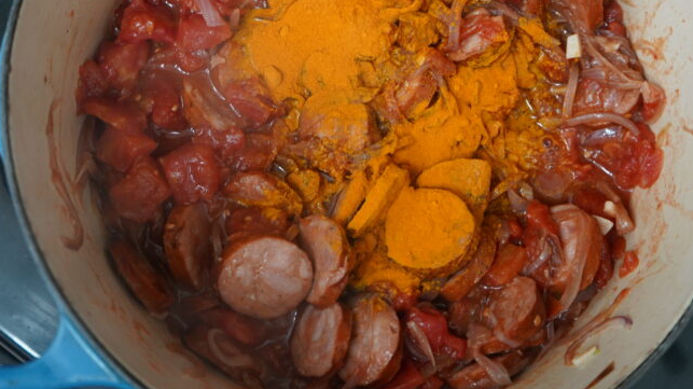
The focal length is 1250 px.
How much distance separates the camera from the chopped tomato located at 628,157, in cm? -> 43.1 centimeters
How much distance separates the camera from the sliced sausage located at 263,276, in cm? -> 40.3 centimeters
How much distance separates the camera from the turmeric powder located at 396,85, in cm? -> 41.9 centimeters
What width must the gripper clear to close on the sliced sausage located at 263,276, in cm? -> 3.1 centimeters
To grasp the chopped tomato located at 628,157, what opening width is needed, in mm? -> 23 millimeters
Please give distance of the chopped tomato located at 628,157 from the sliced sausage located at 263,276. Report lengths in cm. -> 13.3 centimeters
